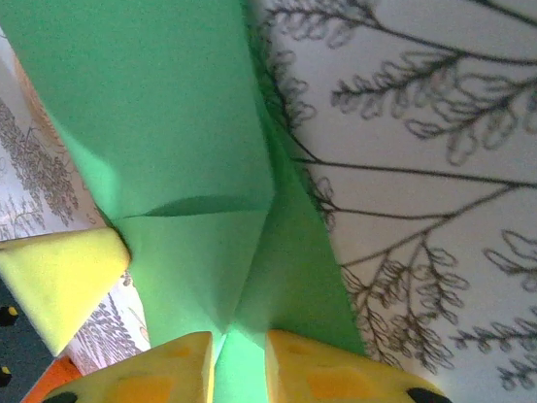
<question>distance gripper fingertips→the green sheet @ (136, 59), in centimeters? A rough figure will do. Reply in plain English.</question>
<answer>Measured at the fingertips, my distance to the green sheet @ (136, 59) is 7 centimetres.</answer>
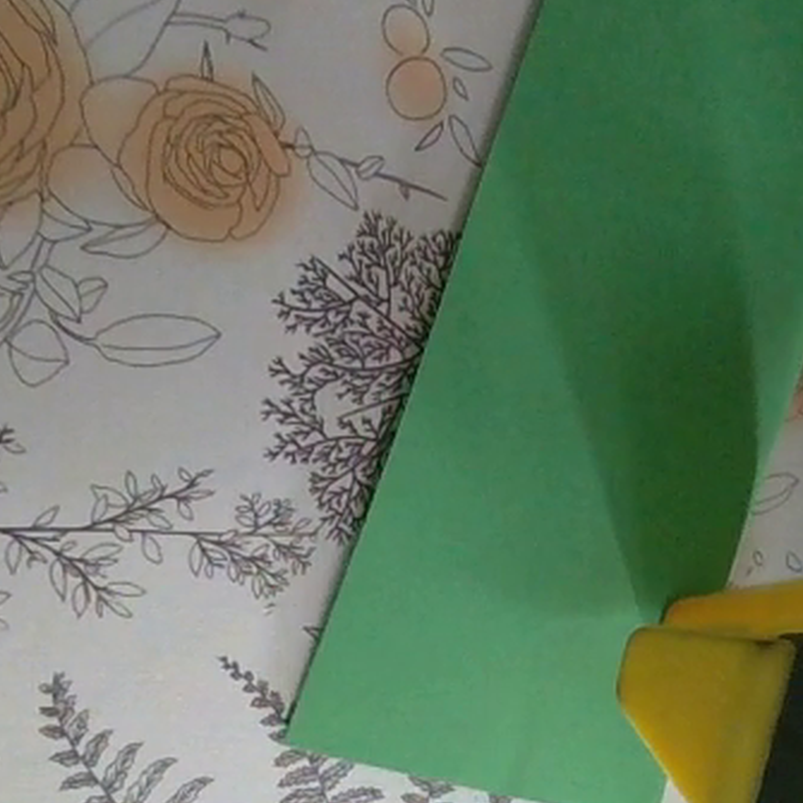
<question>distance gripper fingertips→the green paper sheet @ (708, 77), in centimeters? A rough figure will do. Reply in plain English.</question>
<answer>Measured at the fingertips, my distance to the green paper sheet @ (708, 77) is 17 centimetres.</answer>
